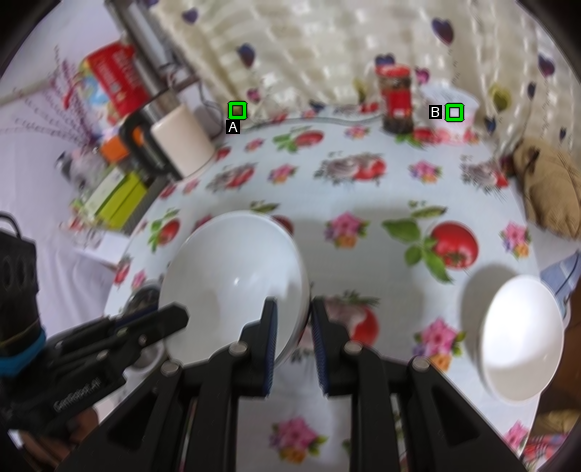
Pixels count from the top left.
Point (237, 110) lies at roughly 20.4 inches from the camera.
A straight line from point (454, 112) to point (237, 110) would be 20.5 inches long.
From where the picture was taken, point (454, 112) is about 9.8 inches away.
